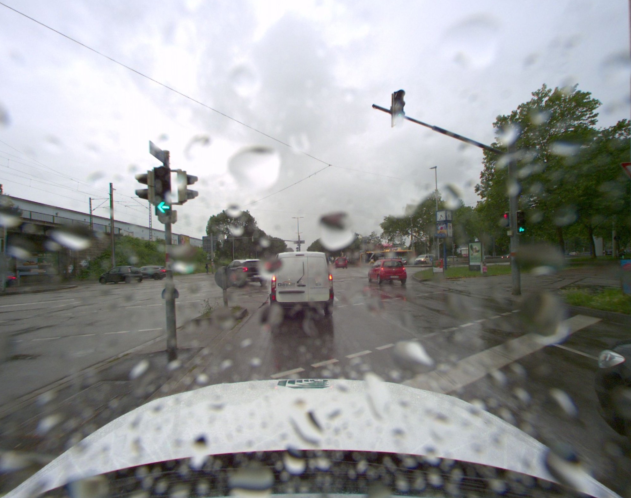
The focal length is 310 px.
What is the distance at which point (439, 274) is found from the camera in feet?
70.6

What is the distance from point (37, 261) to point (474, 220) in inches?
3282

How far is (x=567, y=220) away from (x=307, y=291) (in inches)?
1442

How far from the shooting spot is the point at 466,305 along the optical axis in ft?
32.1

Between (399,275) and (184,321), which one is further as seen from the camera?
(399,275)

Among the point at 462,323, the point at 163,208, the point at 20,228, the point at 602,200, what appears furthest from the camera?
the point at 20,228

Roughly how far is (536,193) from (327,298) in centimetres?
3152

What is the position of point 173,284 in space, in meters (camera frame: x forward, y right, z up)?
(5.36, -2.54, -0.63)

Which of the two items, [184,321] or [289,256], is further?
[289,256]

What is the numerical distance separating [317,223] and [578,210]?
44017 millimetres

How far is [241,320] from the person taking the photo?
7728mm

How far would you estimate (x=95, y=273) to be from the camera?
3717 centimetres

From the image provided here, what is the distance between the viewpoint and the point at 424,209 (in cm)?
7680

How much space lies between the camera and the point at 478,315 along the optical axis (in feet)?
26.6

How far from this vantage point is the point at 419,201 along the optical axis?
77.5 metres

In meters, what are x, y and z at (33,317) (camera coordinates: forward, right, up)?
(9.39, -9.12, -2.17)

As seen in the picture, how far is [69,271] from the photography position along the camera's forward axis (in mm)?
34984

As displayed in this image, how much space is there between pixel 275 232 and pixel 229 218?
59111 millimetres

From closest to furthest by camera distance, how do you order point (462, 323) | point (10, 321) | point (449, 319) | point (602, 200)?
point (462, 323) → point (449, 319) → point (10, 321) → point (602, 200)

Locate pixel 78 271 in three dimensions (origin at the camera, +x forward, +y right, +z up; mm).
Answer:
(36094, -28988, -2720)

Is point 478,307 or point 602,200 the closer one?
point 478,307

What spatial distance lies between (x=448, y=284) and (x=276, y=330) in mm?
11983

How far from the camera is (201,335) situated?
20.2ft
